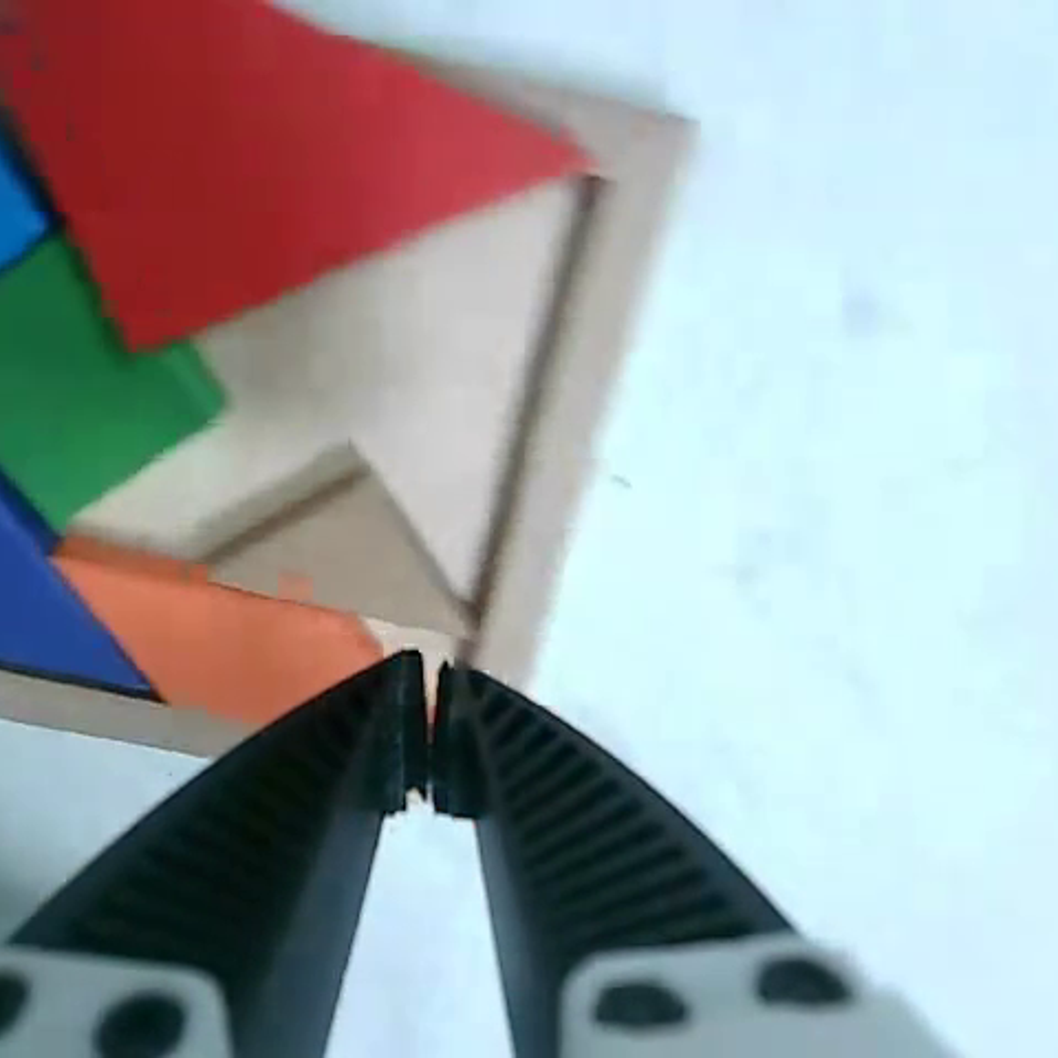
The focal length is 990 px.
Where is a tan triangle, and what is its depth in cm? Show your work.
Location: (344, 549)
Endpoints: (337, 606), (368, 469)
Apparent size = sqrt((368 - 337)^2 + (606 - 469)^2) = 140 px
Real size ≈ 2.5 cm
Depth = focal length * real size / apparent size = 990 * 2.5 / 140 = 17.7 cm
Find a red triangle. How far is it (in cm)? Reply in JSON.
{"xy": [225, 148], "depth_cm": 13.4}
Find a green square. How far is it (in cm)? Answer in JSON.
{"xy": [69, 413], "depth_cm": 14.9}
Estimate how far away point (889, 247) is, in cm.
14.6
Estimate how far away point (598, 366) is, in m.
0.148
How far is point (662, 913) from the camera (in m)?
0.083
